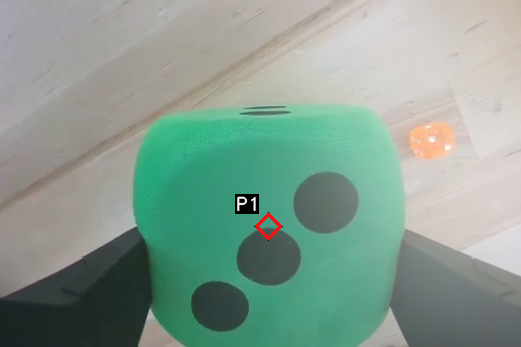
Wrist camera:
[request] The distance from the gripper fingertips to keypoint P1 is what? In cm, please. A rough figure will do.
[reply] 3 centimetres
